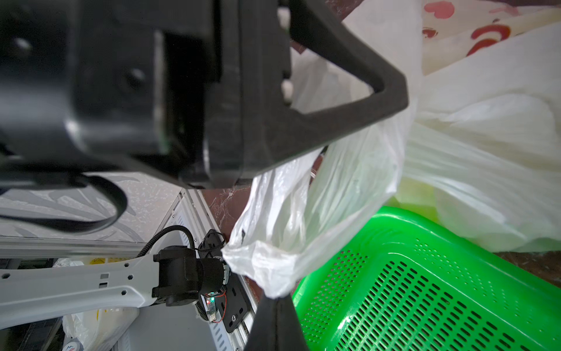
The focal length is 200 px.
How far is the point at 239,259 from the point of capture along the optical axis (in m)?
0.09

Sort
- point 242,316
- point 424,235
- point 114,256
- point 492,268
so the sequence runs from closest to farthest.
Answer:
point 492,268 → point 424,235 → point 242,316 → point 114,256

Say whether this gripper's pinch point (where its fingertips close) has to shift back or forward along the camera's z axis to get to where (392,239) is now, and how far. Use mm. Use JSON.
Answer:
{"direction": "forward", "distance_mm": 130}

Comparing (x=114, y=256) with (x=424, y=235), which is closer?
(x=424, y=235)

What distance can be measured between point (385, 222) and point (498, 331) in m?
0.14

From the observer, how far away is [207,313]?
0.41 m

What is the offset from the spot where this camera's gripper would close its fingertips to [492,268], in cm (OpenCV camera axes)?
(16.0, 1.2, 4.9)

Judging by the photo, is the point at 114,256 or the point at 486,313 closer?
the point at 486,313

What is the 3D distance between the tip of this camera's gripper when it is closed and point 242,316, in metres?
0.33

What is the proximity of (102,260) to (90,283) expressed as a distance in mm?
413

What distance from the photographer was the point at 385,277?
258 millimetres

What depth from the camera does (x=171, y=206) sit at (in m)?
0.66

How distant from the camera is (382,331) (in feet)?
0.79

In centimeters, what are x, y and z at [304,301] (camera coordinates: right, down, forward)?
(3.4, 12.9, 21.9)

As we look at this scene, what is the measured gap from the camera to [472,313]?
0.20 metres

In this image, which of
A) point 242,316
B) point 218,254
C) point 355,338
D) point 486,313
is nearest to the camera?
point 486,313

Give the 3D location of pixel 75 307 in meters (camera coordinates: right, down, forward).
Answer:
(-0.245, 0.151, 0.243)

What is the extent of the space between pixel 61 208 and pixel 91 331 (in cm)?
30.9

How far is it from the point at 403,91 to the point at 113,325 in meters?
0.80

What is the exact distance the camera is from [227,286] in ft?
1.33

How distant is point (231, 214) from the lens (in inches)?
18.46

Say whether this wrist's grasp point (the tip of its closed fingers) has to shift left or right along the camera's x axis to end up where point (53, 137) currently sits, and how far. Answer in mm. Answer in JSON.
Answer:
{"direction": "left", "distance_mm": 58}

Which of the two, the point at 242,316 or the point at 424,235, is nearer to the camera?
the point at 424,235

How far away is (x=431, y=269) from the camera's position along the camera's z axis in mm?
226

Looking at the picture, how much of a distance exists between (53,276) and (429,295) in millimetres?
448

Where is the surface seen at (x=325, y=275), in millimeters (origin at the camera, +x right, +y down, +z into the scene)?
(57, 103, 221)

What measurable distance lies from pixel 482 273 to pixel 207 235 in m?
0.47
